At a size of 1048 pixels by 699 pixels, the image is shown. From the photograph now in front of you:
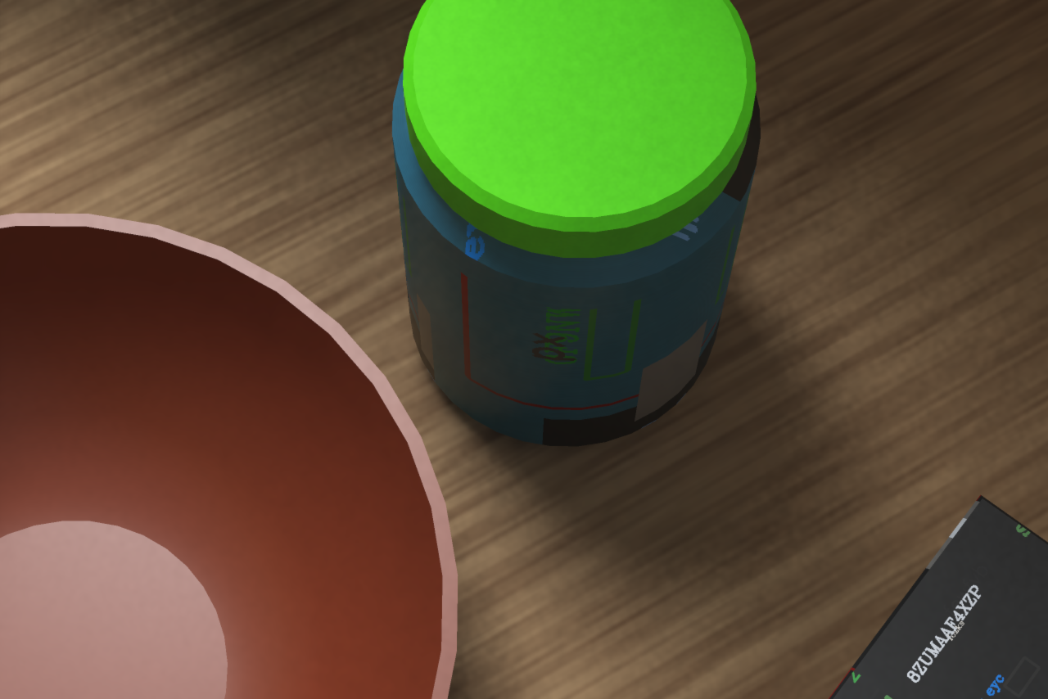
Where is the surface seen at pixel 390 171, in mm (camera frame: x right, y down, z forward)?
(-32, -43, 515)

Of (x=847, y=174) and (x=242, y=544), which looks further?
(x=847, y=174)

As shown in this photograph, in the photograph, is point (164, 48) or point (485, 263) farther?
point (164, 48)

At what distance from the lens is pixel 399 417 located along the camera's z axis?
1.413 feet

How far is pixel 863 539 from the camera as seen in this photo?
480 mm

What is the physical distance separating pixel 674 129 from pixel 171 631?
0.164 meters

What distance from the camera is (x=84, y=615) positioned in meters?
0.467

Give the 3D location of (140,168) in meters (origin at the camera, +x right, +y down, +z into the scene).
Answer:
(-0.093, -0.044, 0.515)

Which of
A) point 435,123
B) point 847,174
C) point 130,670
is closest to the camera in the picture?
point 435,123

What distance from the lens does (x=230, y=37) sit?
53.0 centimetres

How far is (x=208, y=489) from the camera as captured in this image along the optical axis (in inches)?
18.64

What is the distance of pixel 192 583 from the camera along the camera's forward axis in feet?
1.542

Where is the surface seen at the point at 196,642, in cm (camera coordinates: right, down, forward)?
(-7.2, 6.4, 46.5)

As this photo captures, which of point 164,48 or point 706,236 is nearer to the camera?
point 706,236

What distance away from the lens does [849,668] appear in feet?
1.536

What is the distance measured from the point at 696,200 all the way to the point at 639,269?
0.019 m

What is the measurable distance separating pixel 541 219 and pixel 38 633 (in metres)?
0.160

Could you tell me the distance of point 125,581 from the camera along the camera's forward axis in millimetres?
470

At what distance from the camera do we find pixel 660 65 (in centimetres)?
39.9

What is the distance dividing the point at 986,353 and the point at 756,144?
0.369 feet

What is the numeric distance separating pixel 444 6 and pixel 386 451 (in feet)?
0.308

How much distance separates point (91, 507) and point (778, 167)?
0.598 feet

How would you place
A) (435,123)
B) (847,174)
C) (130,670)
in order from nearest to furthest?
1. (435,123)
2. (130,670)
3. (847,174)
